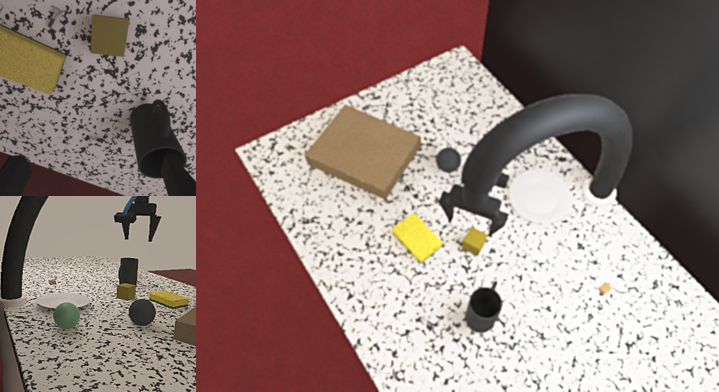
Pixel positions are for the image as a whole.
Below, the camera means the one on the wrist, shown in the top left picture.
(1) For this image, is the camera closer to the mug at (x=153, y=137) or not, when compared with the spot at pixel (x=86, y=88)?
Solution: Yes
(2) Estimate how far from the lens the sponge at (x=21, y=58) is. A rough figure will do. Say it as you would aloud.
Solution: Ten inches
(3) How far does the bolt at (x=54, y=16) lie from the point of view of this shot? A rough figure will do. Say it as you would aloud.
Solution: Nine inches
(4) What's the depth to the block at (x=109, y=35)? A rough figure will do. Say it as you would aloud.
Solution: Eight inches
